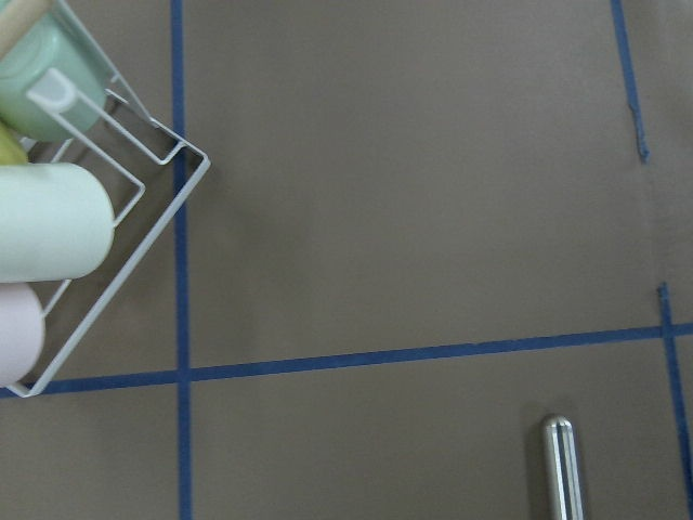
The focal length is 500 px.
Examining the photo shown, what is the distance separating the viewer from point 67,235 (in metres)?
0.289

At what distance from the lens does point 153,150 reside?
0.419m

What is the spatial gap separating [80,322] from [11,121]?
15.9cm

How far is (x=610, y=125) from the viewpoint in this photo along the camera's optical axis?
44.8cm

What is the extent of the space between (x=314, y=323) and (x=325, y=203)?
0.100 m

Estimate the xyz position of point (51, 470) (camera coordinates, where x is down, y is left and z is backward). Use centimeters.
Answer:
(15.7, 22.4, -37.9)

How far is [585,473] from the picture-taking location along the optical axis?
1.323ft

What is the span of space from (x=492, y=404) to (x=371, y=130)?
0.816 feet

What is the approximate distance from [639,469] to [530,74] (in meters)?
0.347

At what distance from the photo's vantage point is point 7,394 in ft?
1.262

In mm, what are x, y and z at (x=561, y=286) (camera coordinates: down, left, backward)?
(20, -180, -424)

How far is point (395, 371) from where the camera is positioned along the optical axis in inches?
15.97

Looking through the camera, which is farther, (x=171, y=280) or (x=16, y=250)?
(x=171, y=280)

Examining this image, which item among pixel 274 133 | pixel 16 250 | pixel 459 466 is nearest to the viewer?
pixel 16 250

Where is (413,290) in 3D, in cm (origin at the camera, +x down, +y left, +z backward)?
(2.3, -5.5, -41.6)

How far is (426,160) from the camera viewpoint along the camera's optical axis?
0.432 metres

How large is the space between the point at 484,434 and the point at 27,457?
35.3 centimetres

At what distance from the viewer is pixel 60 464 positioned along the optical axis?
0.380 meters

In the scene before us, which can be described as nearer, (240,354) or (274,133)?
(240,354)

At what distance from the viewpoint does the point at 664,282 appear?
43.0 centimetres

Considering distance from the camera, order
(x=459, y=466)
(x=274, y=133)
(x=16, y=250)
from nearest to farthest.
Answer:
1. (x=16, y=250)
2. (x=459, y=466)
3. (x=274, y=133)

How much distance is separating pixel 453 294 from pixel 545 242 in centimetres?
9.2

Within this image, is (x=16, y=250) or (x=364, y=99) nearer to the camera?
(x=16, y=250)
